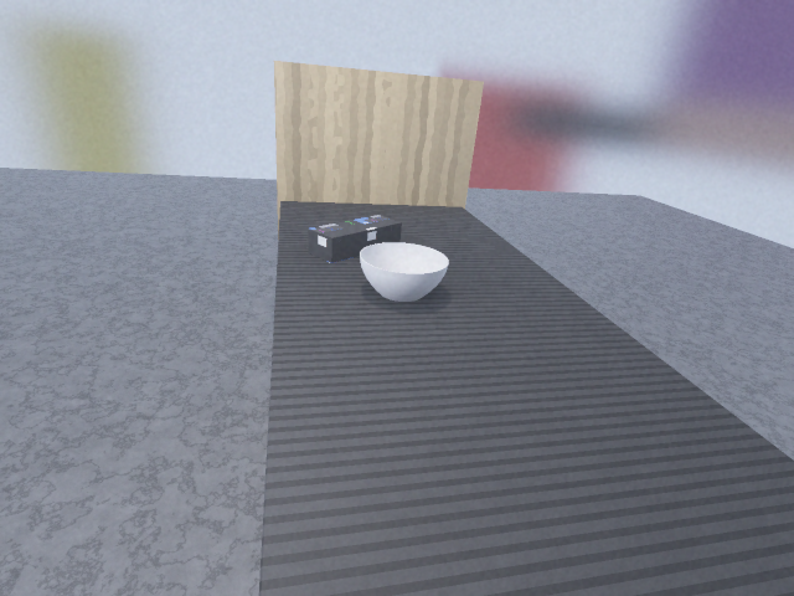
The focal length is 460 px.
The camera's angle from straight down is 65°.
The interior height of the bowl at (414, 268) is 7.0 centimeters.
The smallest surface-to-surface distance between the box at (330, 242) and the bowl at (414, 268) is 11.6 centimeters.
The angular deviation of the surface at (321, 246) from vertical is 0°.
